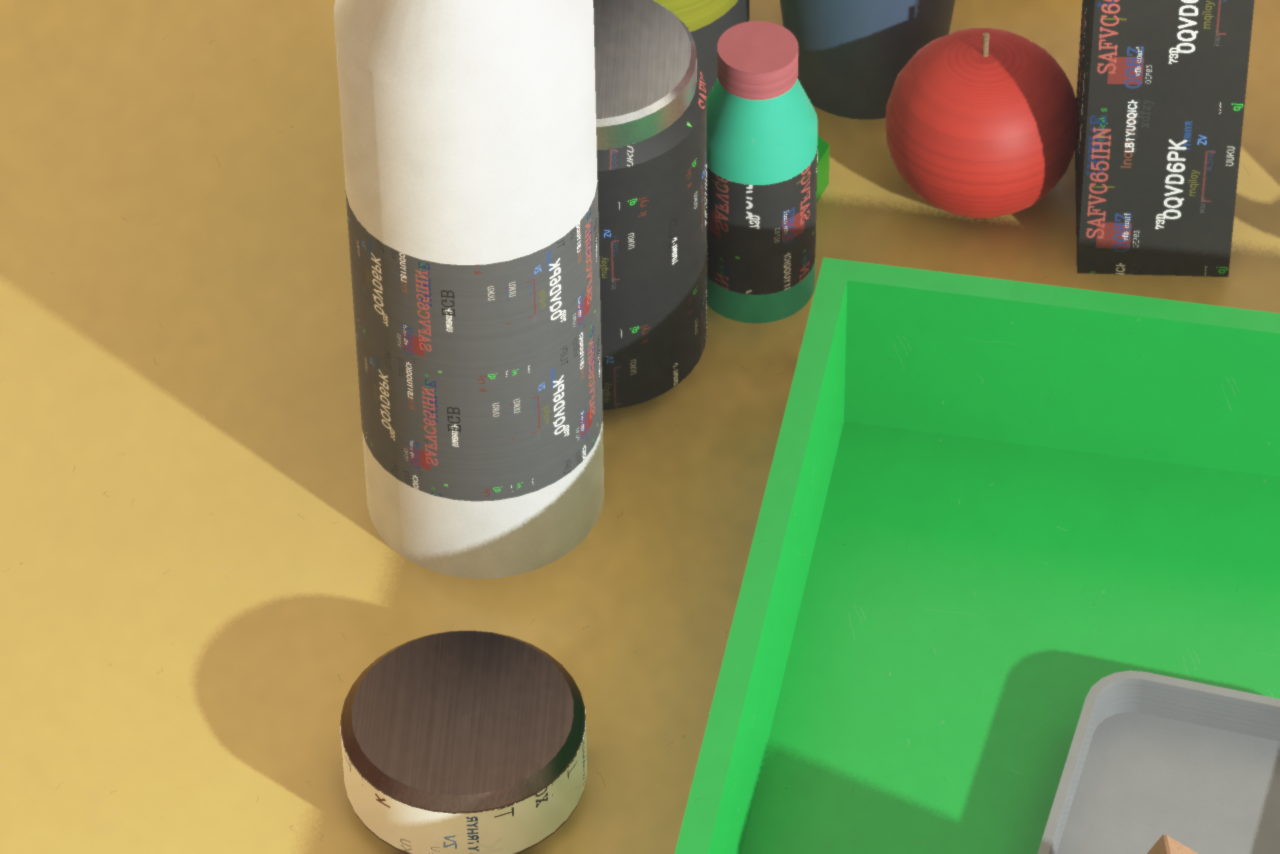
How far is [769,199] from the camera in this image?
1916 millimetres

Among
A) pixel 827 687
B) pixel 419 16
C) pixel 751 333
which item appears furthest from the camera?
pixel 751 333

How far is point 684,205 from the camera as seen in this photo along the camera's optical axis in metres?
1.87

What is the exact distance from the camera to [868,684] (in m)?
1.82

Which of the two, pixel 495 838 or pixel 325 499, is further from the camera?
pixel 325 499

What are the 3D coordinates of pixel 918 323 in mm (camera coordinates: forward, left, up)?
(1875, -102, 38)

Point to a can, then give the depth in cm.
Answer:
(464, 745), 176.0 cm

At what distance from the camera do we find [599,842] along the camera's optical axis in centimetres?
177.4

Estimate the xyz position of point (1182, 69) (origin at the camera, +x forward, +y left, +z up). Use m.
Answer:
(1.903, -0.202, 0.133)

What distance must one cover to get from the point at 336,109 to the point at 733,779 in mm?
444

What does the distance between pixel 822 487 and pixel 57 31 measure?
416 millimetres

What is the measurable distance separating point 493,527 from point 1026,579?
194 mm

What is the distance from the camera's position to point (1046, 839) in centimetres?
174.2

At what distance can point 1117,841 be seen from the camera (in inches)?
69.44

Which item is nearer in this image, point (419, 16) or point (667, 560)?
point (419, 16)

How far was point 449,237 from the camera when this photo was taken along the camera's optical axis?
1748 millimetres

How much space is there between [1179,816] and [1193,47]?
0.992ft

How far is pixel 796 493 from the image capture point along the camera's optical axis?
1793 millimetres
